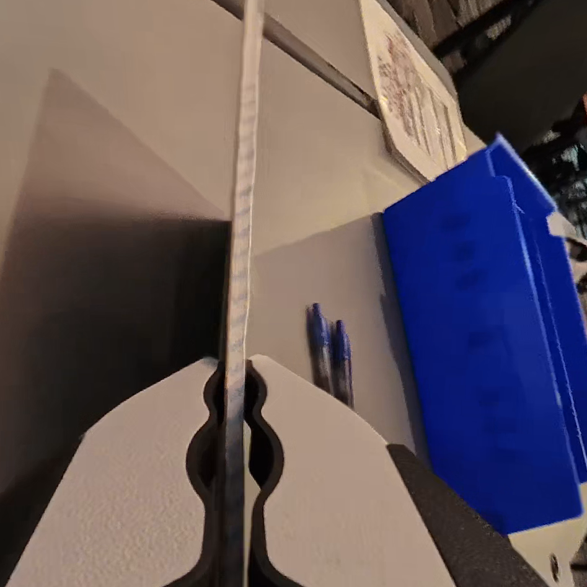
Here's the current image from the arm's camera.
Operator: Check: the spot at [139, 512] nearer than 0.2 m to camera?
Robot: Yes.
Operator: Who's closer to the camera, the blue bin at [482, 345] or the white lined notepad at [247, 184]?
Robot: The white lined notepad.
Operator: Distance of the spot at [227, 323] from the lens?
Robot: 13.1 cm.
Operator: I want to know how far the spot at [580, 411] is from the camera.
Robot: 53.2 cm.
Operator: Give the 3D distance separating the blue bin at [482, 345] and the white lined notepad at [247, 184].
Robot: 30.7 cm.
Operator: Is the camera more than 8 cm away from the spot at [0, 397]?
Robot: Yes.
